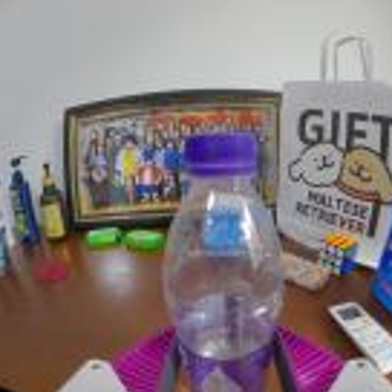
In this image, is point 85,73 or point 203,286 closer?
point 203,286

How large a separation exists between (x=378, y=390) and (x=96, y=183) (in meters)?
0.69

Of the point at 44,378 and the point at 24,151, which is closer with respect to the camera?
the point at 44,378

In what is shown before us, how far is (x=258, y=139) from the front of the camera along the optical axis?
0.63 meters

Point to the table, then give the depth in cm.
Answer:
(35, 344), 24.6 cm

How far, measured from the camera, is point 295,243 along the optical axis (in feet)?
1.68

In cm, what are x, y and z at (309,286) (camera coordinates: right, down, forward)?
(17.1, 13.5, 33.4)

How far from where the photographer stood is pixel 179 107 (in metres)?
0.63

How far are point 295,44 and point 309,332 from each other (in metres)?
0.77

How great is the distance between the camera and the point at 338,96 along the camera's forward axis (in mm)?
384

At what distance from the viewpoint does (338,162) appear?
406 millimetres

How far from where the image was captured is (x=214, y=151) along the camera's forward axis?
0.311 ft

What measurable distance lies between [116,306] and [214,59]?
0.66 meters

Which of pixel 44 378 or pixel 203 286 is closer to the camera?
pixel 203 286

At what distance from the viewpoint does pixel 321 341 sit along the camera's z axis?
0.24 metres

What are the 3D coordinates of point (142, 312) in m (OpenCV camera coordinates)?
(-0.080, 0.162, 0.325)

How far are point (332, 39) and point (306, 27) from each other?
10.1cm

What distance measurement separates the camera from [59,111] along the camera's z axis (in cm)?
66.8
